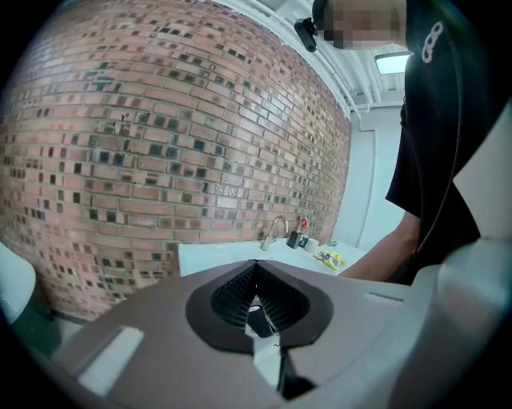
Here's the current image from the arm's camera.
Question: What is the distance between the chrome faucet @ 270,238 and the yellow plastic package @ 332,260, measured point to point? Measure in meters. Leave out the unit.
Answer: 0.460

